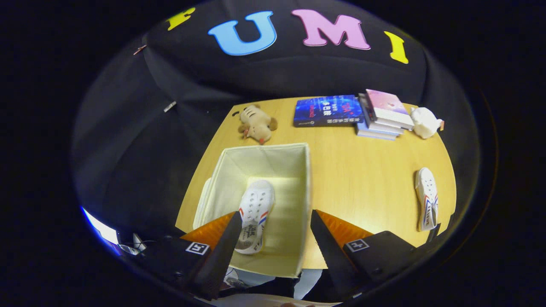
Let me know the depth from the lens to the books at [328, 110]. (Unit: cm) 49.0 centimetres
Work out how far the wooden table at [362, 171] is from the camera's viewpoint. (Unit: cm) 37.0 centimetres
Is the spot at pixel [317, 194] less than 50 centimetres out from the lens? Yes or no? yes
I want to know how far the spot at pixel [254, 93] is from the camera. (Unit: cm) 77.3 centimetres
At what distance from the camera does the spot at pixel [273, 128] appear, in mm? 568 millimetres
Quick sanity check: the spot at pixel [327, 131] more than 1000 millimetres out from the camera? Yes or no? no
